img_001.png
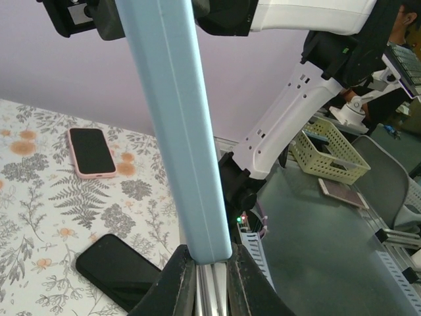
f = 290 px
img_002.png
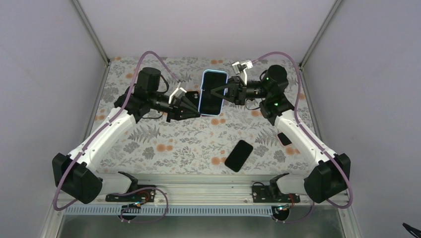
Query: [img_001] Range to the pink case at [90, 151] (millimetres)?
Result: 582mm
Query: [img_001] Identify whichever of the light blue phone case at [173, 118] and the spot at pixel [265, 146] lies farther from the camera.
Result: The spot at pixel [265, 146]
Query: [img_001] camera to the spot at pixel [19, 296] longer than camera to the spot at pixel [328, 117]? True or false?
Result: False
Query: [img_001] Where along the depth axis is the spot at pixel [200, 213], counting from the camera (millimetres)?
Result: 74mm
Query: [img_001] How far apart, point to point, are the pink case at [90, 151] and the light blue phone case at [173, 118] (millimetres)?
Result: 574mm
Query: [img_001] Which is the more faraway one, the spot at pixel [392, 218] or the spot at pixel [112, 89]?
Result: The spot at pixel [392, 218]
